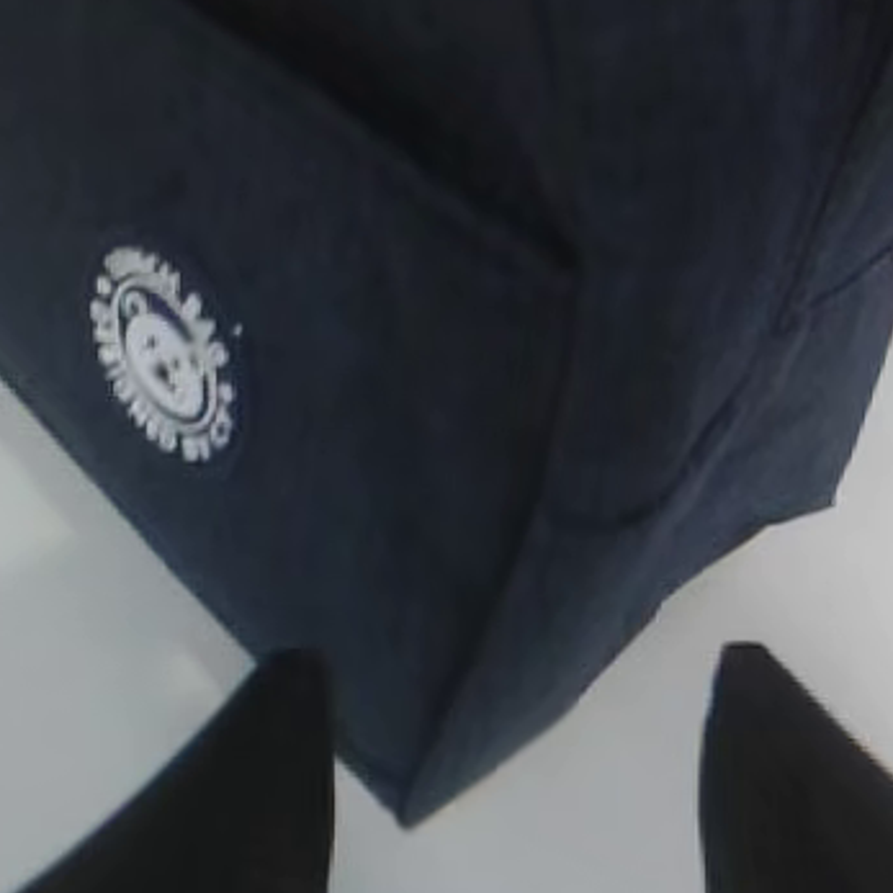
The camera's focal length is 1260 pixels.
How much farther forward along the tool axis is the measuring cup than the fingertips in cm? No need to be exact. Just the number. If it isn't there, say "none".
none
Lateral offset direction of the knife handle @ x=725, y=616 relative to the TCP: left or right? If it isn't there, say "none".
none
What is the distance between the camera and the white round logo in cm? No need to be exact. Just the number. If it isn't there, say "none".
18
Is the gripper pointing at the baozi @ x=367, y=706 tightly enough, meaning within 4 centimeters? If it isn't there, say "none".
none
